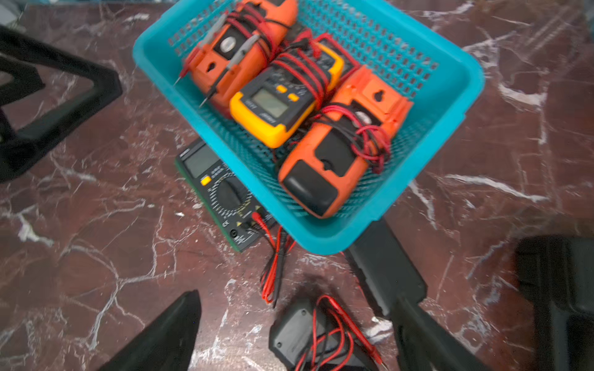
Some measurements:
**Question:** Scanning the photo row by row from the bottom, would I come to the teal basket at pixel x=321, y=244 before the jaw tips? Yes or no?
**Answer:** no

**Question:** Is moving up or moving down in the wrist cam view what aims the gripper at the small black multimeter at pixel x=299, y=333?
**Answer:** down

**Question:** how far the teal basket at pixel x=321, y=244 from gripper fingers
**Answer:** 9.6 cm

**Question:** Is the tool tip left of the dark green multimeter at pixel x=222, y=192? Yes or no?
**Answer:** no

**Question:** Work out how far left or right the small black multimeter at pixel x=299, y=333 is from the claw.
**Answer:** right: 0.7 cm

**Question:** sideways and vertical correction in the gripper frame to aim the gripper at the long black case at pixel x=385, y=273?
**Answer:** right: 10.2 cm; down: 9.8 cm

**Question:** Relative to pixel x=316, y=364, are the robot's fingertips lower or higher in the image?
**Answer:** higher

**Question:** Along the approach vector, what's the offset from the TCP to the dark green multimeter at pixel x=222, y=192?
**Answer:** 19.2 cm

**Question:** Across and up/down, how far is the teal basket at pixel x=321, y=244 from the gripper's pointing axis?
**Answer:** right: 2.6 cm; down: 4.2 cm

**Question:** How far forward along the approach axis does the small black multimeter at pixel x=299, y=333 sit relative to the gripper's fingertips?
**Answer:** 7.4 cm

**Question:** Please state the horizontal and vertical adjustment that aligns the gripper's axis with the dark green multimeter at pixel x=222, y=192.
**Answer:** left: 9.9 cm; down: 5.4 cm

